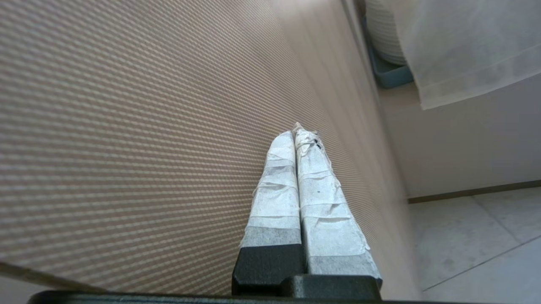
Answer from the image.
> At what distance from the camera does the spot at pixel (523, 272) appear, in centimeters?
Approx. 62.1 cm
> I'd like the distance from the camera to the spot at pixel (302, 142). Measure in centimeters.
Approx. 12.5 cm
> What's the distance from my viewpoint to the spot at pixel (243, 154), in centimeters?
Approx. 14.1 cm
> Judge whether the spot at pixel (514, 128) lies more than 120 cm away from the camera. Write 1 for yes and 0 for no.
0
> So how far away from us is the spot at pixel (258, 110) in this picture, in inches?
Approx. 6.2 in
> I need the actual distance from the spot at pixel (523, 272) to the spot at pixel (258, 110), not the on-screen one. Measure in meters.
Approx. 0.810 m
